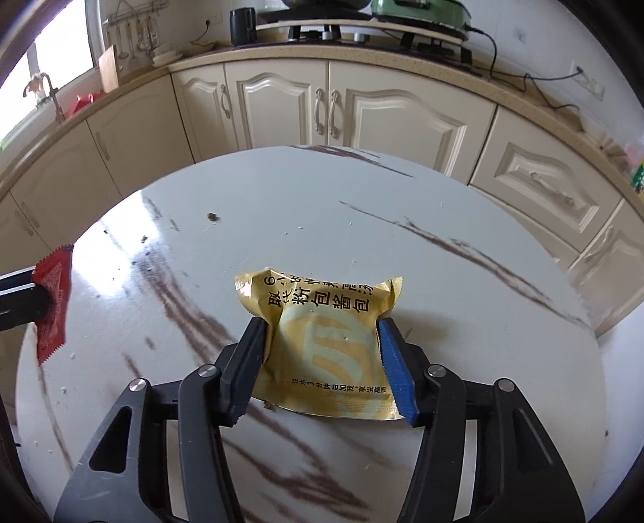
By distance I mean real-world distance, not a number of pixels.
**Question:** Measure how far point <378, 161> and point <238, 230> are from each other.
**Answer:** Approximately 16.4 cm

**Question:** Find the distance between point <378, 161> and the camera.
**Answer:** Approximately 24.8 cm

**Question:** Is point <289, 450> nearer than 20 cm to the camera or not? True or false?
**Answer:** True

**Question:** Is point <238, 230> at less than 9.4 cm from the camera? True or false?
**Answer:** False

